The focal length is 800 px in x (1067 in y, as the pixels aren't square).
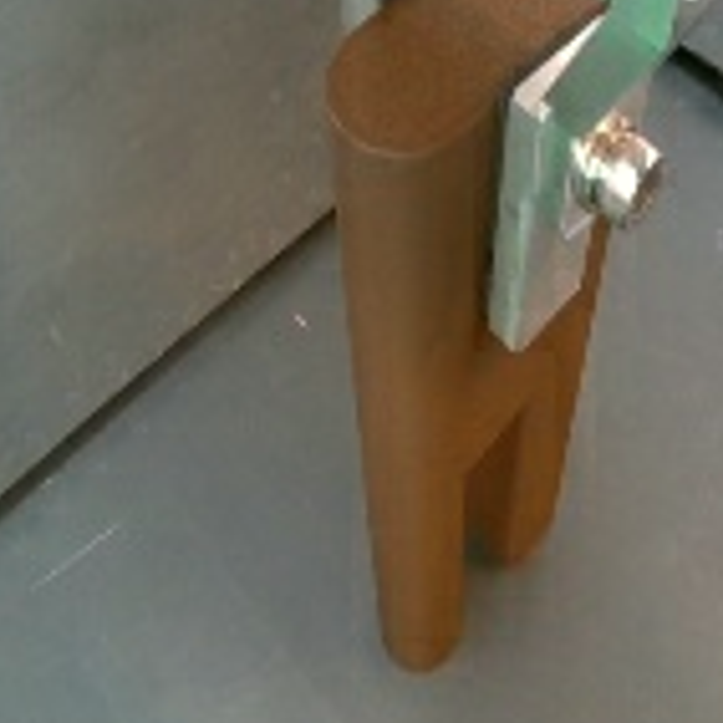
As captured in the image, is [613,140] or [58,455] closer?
[613,140]

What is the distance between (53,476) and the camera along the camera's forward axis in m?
0.273

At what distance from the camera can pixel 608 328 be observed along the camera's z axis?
0.923ft

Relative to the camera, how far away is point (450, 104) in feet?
0.420

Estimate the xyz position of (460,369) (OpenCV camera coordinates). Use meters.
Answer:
(0.020, 0.001, 0.162)

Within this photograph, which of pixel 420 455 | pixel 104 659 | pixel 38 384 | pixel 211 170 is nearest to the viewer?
pixel 420 455

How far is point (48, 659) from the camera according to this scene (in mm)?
243

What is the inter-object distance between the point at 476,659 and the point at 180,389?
12.6cm

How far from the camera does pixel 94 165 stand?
0.273 metres

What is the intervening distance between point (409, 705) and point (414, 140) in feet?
0.465

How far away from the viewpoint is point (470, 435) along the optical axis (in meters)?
0.179

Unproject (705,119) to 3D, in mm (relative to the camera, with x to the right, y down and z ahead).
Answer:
(145, -76, 328)

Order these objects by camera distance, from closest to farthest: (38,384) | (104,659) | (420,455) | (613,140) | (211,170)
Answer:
1. (613,140)
2. (420,455)
3. (104,659)
4. (38,384)
5. (211,170)

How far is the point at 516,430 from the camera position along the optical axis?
0.207 meters

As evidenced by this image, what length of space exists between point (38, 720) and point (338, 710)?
0.287 feet

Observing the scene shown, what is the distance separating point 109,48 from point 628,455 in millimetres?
200

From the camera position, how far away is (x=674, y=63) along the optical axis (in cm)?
34.5

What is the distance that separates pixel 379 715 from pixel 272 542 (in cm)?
5.5

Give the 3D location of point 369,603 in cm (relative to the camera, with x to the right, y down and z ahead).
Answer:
(0.3, 5.5, 24.2)

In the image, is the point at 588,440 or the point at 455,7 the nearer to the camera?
the point at 455,7

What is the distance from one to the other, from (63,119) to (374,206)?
0.173 m

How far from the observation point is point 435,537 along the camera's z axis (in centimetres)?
19.1

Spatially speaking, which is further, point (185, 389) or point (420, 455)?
point (185, 389)
